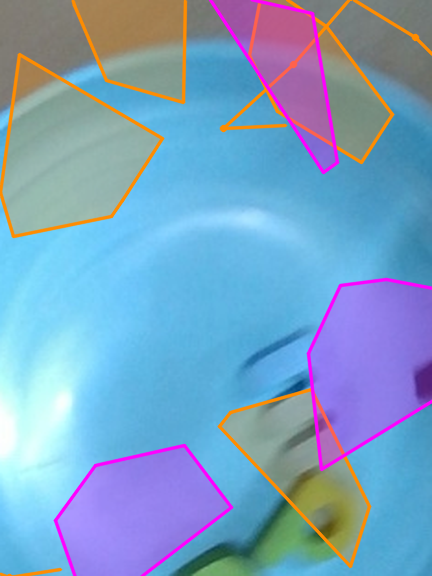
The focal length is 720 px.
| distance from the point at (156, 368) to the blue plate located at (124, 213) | 45mm. |
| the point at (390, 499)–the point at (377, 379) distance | 38mm. |
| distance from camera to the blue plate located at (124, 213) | 203mm. |
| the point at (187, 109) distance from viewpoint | 201mm. |
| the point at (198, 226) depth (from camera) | 209mm. |
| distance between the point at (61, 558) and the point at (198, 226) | 103mm. |
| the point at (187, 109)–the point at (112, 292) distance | 54mm. |
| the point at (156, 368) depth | 206mm. |
